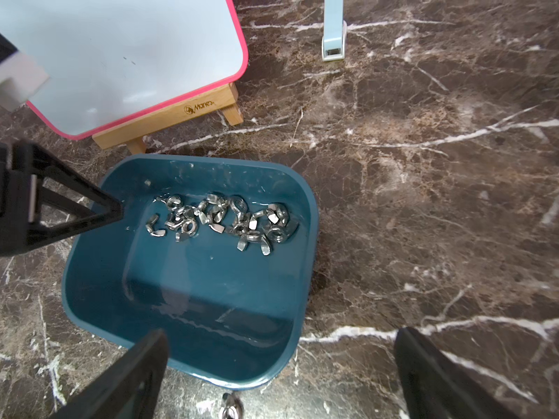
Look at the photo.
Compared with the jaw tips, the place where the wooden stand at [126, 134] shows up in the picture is higher.
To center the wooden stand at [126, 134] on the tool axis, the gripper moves 0.192 m to the left and 0.036 m up.
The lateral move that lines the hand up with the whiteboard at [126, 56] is 0.166 m to the left.
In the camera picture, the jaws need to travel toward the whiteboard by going up.
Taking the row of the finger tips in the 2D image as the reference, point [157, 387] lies below it.
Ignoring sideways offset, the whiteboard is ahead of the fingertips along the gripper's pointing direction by 0.235 m.
